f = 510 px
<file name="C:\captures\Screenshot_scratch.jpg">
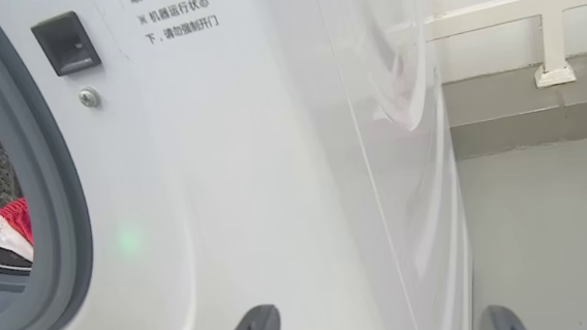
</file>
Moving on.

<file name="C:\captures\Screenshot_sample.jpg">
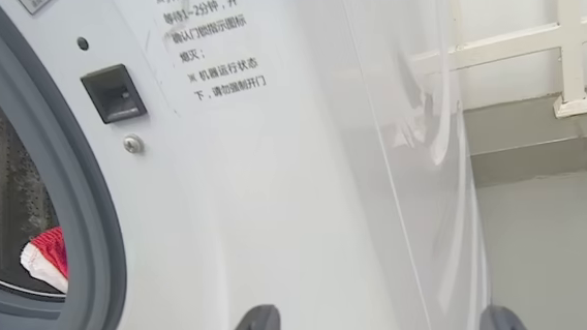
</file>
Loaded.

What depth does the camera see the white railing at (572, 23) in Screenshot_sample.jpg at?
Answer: 34.9 in
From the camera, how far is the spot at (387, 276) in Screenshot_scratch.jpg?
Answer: 9.5 in
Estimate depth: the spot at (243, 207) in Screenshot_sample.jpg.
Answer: 8.3 in
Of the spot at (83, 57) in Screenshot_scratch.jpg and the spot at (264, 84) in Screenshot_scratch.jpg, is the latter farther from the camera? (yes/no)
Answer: No
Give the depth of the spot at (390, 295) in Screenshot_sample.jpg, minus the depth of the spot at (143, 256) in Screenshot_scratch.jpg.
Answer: -2.5 in
